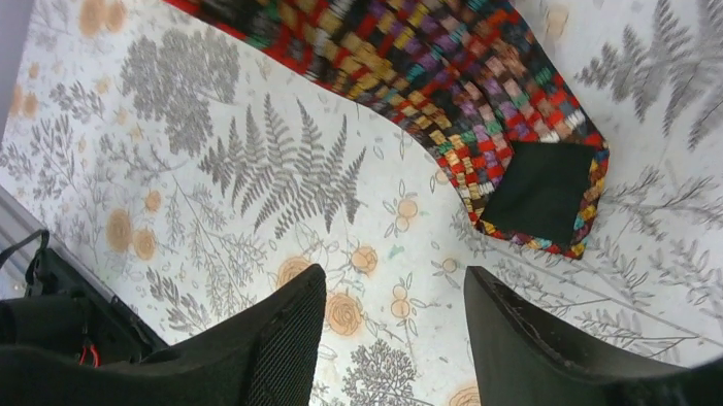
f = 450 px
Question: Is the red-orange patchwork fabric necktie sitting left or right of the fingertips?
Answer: right

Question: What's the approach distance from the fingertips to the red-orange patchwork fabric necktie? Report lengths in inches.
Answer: around 3.7 in

